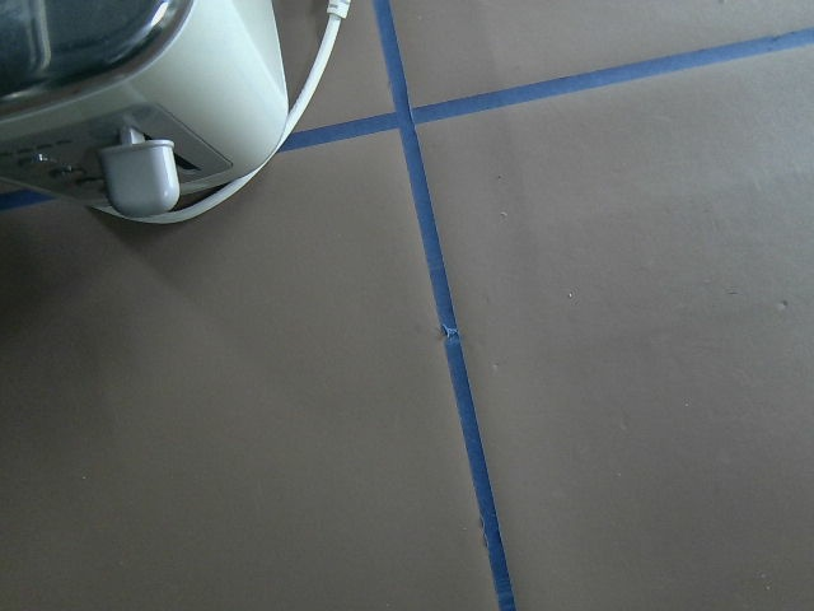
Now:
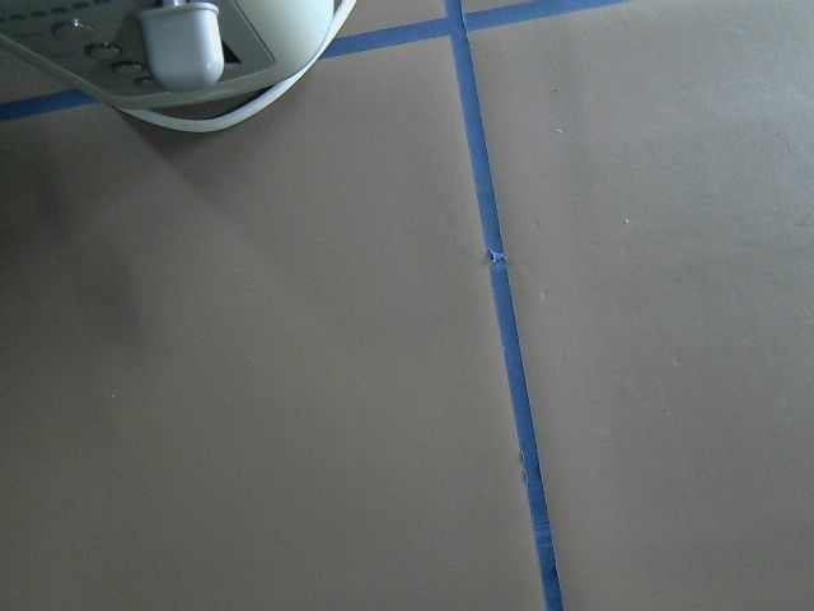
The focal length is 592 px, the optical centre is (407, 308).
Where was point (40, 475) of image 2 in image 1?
[12, 558]
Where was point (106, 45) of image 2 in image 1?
[69, 169]
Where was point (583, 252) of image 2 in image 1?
[531, 325]
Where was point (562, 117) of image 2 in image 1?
[506, 201]
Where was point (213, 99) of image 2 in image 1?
hidden
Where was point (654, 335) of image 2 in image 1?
[601, 401]
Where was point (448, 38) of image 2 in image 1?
[397, 131]
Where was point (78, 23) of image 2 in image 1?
[42, 157]
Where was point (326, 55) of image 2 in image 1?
[283, 148]
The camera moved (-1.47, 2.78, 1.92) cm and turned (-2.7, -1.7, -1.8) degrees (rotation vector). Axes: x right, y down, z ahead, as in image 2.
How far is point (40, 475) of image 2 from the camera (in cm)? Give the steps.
In image 1: (12, 558)
Lens distortion: small
Without the rotation = (12, 558) rotated by (2.7, 1.7, 1.8) degrees = (37, 510)
Disparity in y = 510 - 475 = 35 px
Pixels from centre = 510 - 308 = 202 px
Depth = (focal length * move down - pixels from centre * move ahead) / disparity = (592 * 2.78 - 202 * 1.92) / 35 = (1645.76 - 387.84) / 35 = 1257.92 / 35 = 35.9 cm
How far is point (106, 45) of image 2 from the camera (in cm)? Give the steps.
In image 1: (69, 169)
Lens distortion: small
Without the rotation = (69, 169) rotated by (2.7, 1.7, 1.8) degrees = (93, 131)
Disparity in y = 131 - 45 = 86 px
Pixels from centre = 131 - 308 = -177 px
Depth = (focal length * move down - pixels from centre * move ahead) / disparity = (592 * 2.78 - (-177) * 1.92) / 86 = (1645.76 - (-339.84)) / 86 = 1985.6 / 86 = 23.1 cm
